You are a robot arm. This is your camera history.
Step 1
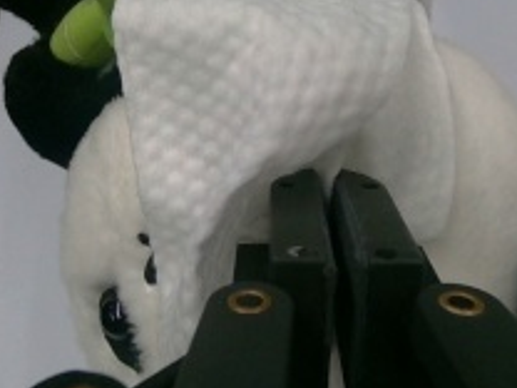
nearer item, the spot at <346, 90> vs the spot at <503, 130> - The spot at <346, 90>
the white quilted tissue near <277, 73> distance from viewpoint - 3.7 inches
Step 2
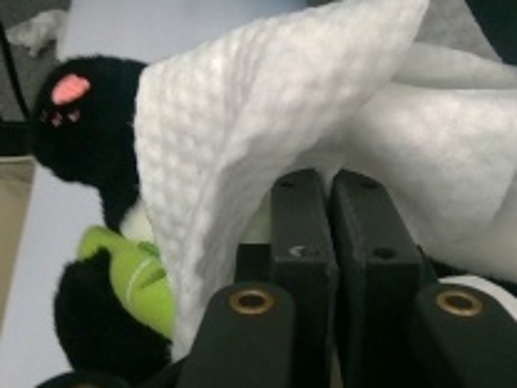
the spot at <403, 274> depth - 2.9 inches
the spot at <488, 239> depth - 4.9 inches
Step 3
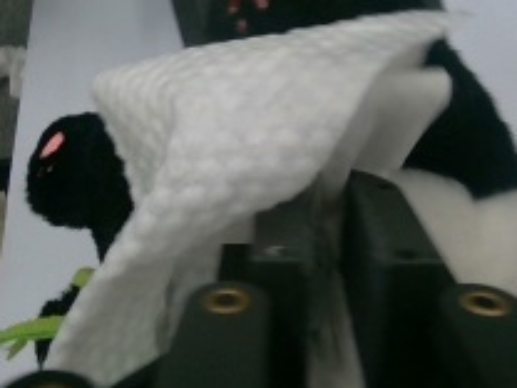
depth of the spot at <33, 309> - 9.2 inches
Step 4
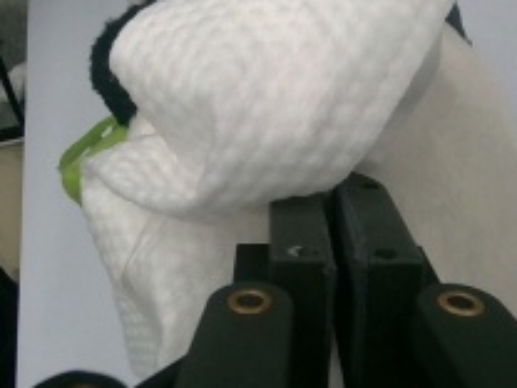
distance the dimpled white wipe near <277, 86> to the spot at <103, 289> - 6.9 inches
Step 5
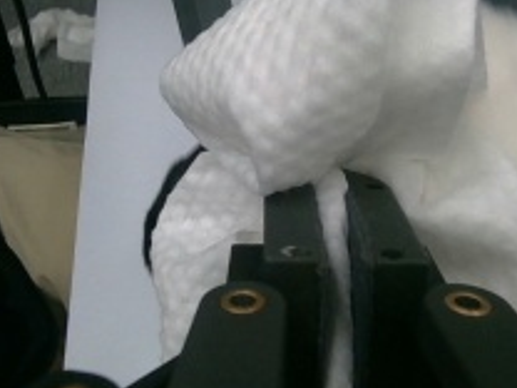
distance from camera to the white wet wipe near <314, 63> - 3.3 inches
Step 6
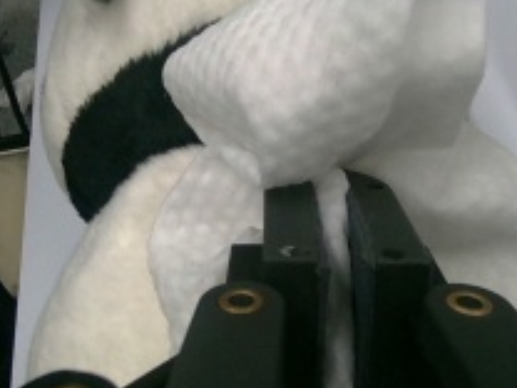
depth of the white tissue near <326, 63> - 3.3 inches
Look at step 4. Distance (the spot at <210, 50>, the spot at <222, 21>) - 0.3 inches
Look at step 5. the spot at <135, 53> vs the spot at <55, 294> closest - The spot at <135, 53>
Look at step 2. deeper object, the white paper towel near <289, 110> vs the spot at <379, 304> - The white paper towel near <289, 110>
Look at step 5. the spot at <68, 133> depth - 15.6 inches
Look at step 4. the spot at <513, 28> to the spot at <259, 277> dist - 10.2 inches
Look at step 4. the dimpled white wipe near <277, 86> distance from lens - 3.6 inches
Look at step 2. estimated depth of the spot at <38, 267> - 9.3 inches
